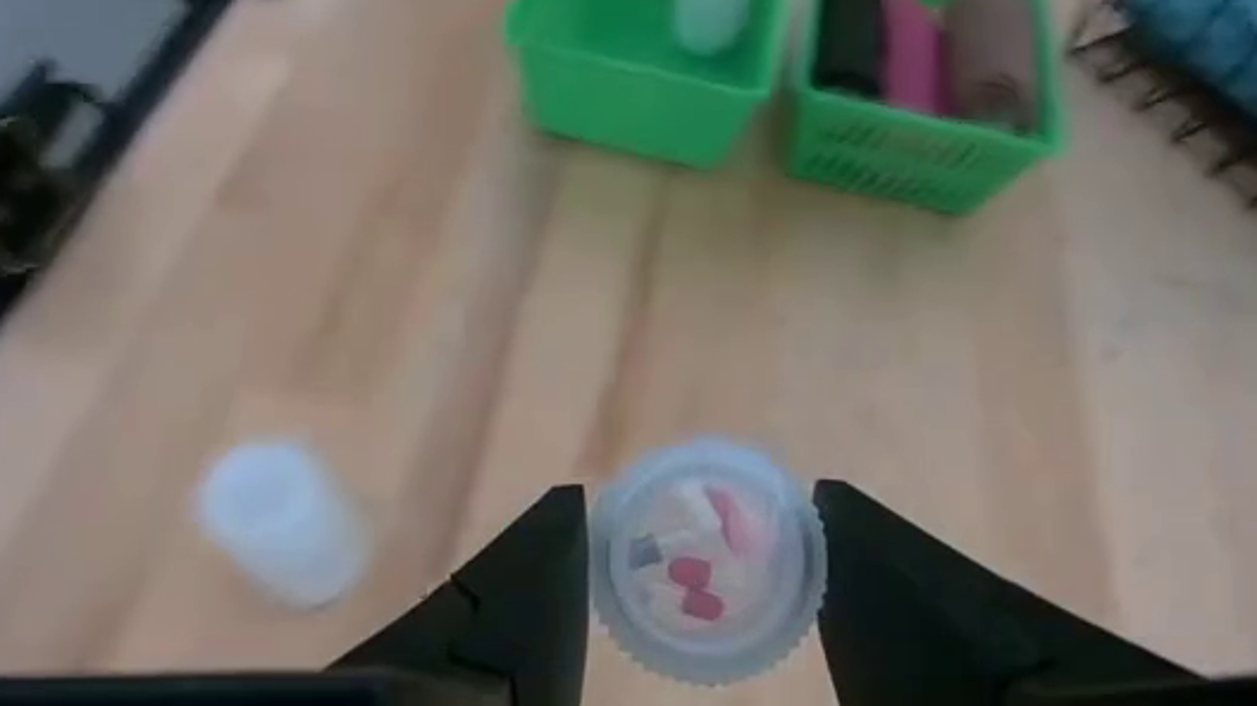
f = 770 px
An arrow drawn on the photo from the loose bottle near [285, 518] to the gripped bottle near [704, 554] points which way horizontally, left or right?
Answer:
right
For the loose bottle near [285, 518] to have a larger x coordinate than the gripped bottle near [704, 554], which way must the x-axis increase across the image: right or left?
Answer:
left
